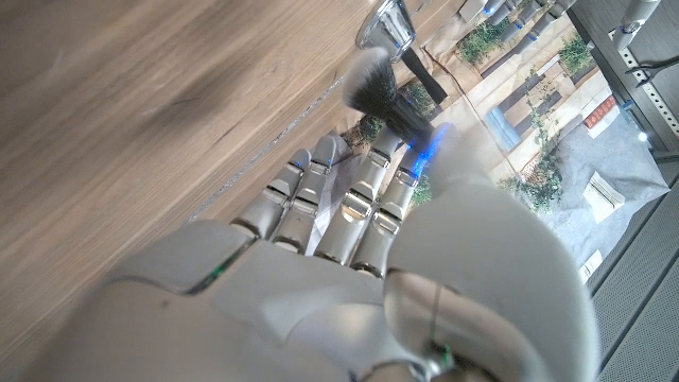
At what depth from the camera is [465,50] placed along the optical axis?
0.708 meters

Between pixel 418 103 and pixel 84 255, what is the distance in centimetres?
70.2

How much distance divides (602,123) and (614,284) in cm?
125.4

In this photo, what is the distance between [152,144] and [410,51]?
0.287m

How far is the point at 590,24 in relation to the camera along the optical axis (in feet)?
5.083

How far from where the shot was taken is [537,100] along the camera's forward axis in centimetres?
73.5

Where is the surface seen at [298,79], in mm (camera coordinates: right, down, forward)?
(-50, -121, 258)

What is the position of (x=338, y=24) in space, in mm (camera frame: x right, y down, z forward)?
(-5, -160, 235)

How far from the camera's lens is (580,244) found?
718mm

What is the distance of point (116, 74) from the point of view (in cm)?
11.1

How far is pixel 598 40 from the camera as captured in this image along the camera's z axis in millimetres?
1540

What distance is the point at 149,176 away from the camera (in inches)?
7.49

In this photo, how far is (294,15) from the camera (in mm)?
173

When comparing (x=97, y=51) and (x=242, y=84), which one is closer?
(x=97, y=51)

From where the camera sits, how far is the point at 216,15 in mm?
127

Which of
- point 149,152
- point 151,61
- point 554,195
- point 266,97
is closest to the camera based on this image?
point 151,61

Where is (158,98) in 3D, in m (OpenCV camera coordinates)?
(-0.109, -0.055, 0.139)

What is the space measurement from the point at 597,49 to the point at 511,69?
5.055 feet

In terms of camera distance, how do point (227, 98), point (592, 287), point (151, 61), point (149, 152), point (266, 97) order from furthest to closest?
point (592, 287), point (266, 97), point (227, 98), point (149, 152), point (151, 61)

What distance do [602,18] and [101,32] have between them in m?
2.442

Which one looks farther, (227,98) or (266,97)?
(266,97)

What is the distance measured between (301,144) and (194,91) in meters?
0.355
